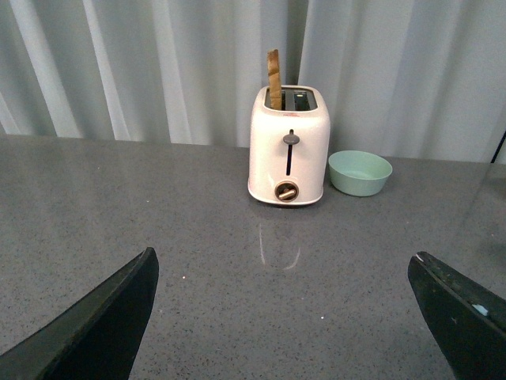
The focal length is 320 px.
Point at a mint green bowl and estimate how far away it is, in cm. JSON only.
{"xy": [356, 166], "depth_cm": 67.0}
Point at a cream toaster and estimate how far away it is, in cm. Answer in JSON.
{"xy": [288, 138], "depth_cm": 45.6}
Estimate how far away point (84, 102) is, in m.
0.777
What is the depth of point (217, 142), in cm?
79.9
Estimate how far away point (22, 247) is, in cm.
46.5
